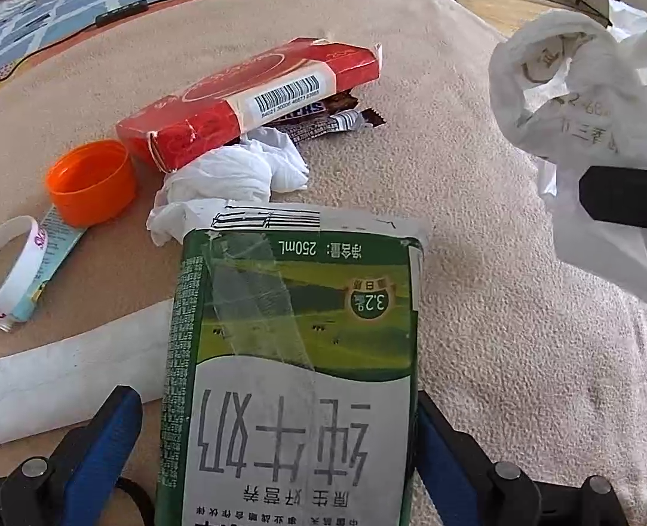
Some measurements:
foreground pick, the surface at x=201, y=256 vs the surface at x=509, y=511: the surface at x=509, y=511
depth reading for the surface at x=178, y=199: 136 millimetres
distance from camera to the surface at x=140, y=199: 170 millimetres
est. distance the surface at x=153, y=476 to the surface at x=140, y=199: 133 millimetres
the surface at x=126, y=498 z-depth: 103 millimetres
